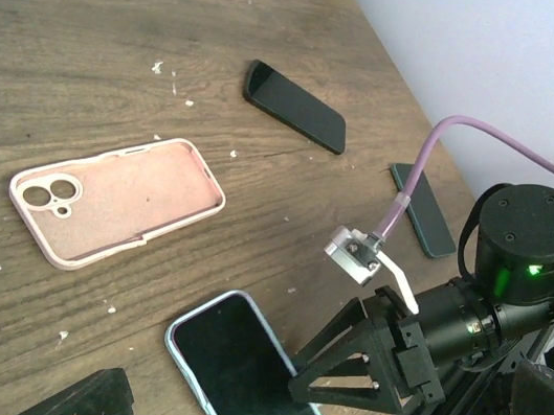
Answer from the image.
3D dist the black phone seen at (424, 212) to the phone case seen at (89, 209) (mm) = 427
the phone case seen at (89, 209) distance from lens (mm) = 304
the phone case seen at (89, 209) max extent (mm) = 153
